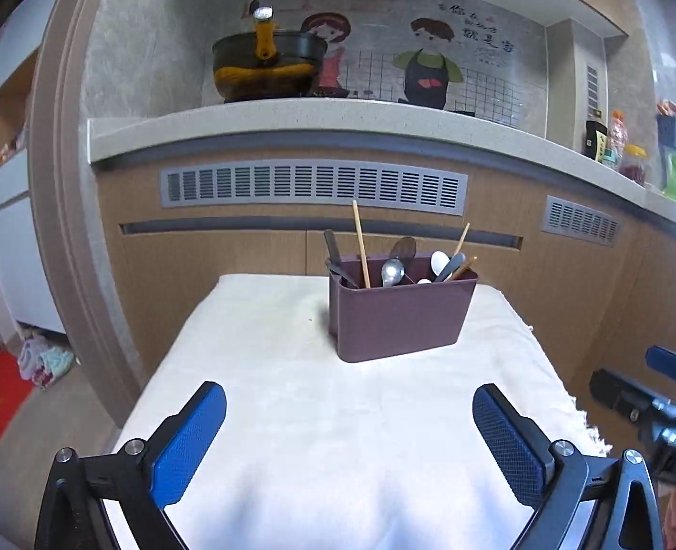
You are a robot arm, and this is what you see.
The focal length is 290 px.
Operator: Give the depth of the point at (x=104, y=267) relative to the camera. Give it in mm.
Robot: 543
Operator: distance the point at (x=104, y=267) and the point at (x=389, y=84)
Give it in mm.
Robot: 1046
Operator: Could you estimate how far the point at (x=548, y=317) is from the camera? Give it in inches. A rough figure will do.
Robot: 23
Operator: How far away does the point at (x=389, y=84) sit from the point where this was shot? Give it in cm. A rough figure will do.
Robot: 88
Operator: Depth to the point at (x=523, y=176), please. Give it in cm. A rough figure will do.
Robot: 47
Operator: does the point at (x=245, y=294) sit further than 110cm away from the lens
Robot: nope
